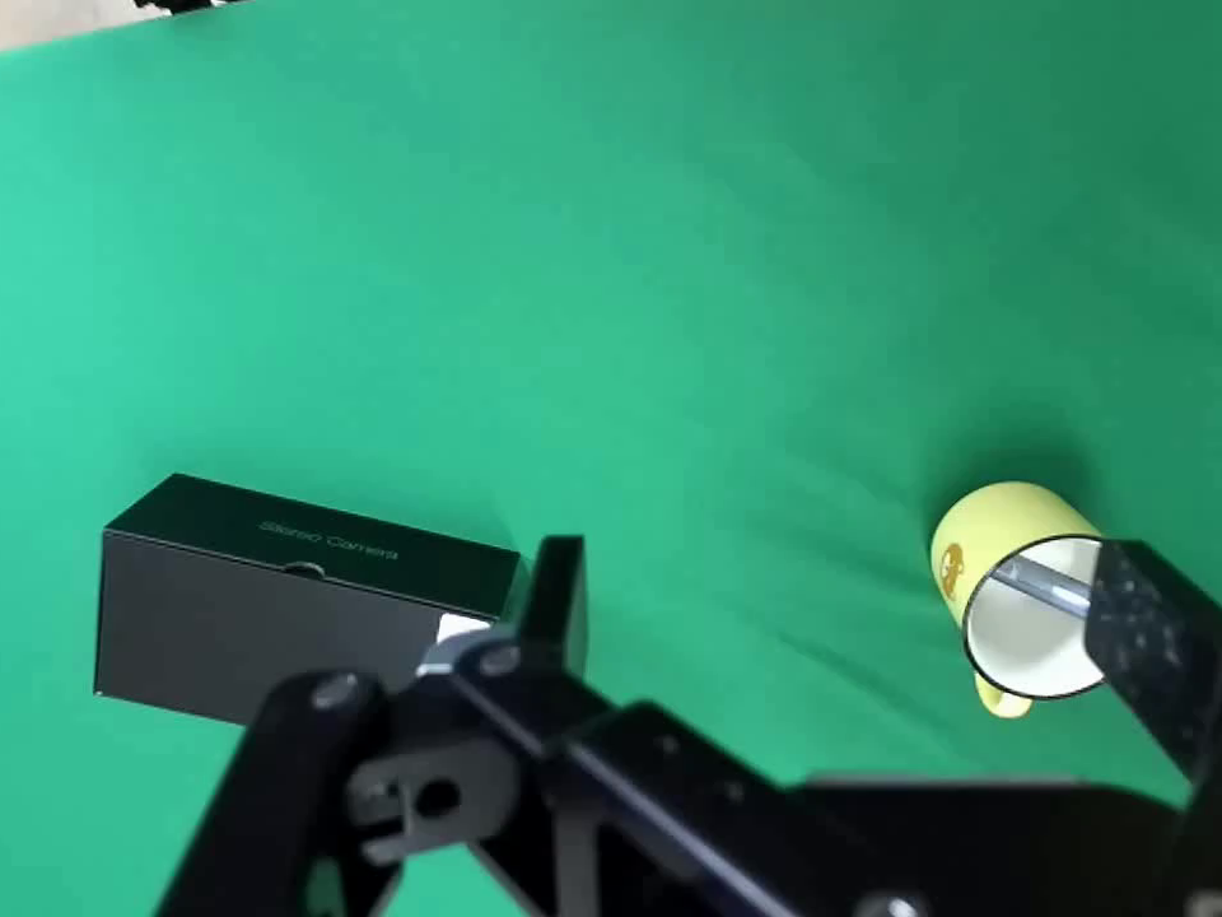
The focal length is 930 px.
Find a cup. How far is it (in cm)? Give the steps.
Location: (1011, 530)
Endpoints: (989, 485), (1069, 694)
Apparent size = √((1069 − 989)² + (694 − 485)²) = 224 px
True size ≈ 11.6 cm
Distance from the camera = focal length × true size ÷ apparent size = 930 × 11.6 ÷ 224 = 48.2 cm
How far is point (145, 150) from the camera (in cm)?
46.9
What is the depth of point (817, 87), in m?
0.46
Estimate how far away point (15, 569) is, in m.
0.56
